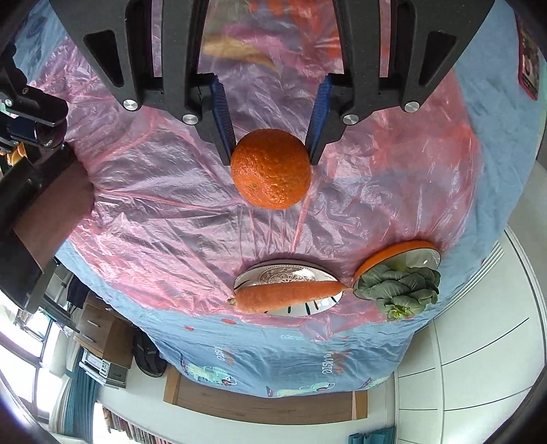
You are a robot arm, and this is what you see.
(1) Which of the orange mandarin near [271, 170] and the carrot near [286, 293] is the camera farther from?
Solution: The carrot
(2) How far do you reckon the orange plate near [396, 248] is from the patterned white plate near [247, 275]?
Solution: 0.233 m
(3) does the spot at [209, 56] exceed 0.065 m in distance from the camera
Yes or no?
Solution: Yes
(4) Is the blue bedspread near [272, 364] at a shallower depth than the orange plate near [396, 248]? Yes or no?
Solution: No
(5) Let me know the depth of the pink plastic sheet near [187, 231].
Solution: 0.266 m
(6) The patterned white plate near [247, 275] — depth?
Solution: 0.325 m
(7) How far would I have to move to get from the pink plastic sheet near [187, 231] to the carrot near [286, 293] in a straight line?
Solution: 0.177 m
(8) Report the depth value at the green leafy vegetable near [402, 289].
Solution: 0.259 m
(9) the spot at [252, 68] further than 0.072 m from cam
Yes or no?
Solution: Yes
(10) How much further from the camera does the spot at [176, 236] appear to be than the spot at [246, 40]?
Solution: 0.145 m
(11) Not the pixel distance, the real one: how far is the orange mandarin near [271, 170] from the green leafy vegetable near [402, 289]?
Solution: 0.289 m
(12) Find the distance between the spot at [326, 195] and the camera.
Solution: 0.216 m
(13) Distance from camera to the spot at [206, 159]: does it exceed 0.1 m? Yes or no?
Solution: Yes
